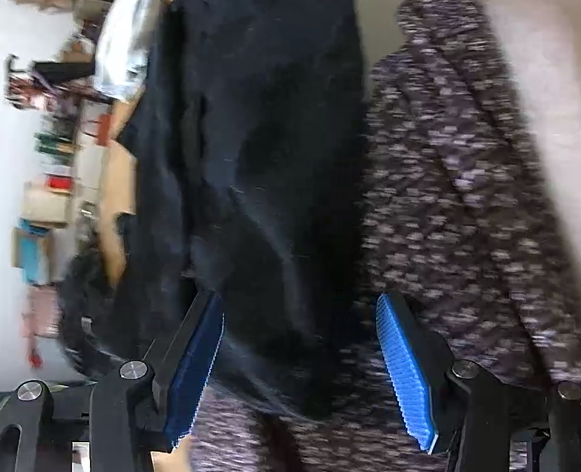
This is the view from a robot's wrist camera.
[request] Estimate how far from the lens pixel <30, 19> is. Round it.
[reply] Pixel <30, 19> lies at roughly 1.99 meters from the camera.
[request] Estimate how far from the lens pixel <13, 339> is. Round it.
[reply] Pixel <13, 339> lies at roughly 2.28 meters from the camera.
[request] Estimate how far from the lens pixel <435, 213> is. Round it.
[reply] Pixel <435, 213> lies at roughly 0.11 meters from the camera.
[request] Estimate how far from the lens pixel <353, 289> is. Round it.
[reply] Pixel <353, 289> lies at roughly 0.14 meters from the camera.
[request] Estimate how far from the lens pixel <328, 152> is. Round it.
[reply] Pixel <328, 152> lies at roughly 0.14 meters from the camera.
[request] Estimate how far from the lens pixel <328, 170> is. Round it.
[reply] Pixel <328, 170> lies at roughly 0.14 meters from the camera.
